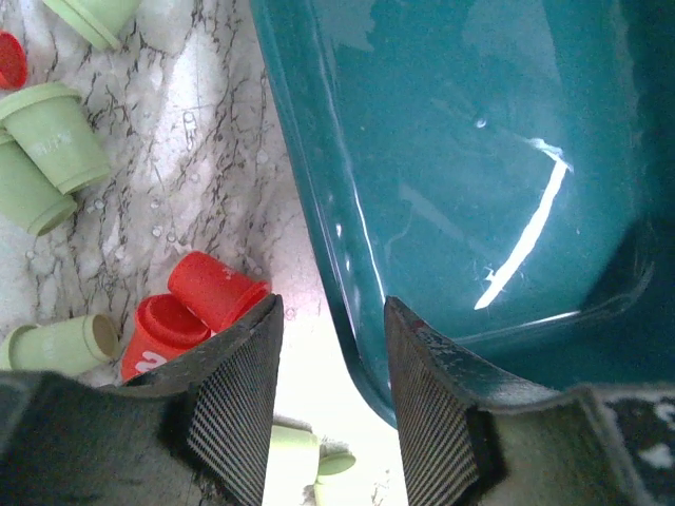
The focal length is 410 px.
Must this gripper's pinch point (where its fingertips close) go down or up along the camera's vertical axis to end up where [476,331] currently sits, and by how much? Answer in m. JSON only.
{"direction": "down", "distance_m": 0.021}

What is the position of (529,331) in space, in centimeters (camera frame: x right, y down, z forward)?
(9.8, 3.9, 20.9)

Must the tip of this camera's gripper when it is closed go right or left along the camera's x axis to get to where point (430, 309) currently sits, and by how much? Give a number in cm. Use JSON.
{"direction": "right", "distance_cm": 5.4}

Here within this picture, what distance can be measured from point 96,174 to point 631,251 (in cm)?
25.7

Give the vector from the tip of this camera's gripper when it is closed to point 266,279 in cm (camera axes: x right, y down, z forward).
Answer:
(-3.0, -0.5, 6.1)

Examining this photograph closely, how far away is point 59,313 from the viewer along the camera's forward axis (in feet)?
0.714

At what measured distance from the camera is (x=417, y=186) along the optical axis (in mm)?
197

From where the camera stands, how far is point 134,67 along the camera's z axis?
0.196 metres

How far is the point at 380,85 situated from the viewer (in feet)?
0.621

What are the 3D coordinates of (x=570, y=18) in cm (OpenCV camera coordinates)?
(10.4, -10.5, 18.2)

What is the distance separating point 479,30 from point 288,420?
215 mm

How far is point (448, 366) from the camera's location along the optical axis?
0.085 metres

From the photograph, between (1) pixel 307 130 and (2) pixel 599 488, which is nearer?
(2) pixel 599 488

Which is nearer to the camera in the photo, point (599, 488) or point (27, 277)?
point (599, 488)

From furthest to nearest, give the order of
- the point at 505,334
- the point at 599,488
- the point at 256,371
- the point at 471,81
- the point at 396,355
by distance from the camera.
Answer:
the point at 505,334, the point at 471,81, the point at 396,355, the point at 256,371, the point at 599,488

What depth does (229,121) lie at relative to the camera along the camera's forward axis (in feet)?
0.652

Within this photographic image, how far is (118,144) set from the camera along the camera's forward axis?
0.663ft

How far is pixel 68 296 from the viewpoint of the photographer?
21.6 cm

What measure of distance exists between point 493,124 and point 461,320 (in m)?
0.097

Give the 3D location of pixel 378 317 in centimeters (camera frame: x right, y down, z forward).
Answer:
(2.1, 3.2, 20.8)

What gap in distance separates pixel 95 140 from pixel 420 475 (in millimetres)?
194

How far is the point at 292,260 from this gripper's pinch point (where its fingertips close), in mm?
63

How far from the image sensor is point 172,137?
201 millimetres

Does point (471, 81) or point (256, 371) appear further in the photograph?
point (471, 81)

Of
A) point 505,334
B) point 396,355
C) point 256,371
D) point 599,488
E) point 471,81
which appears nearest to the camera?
point 599,488

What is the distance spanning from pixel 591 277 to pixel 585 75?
9.6cm

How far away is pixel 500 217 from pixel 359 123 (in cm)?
8.2
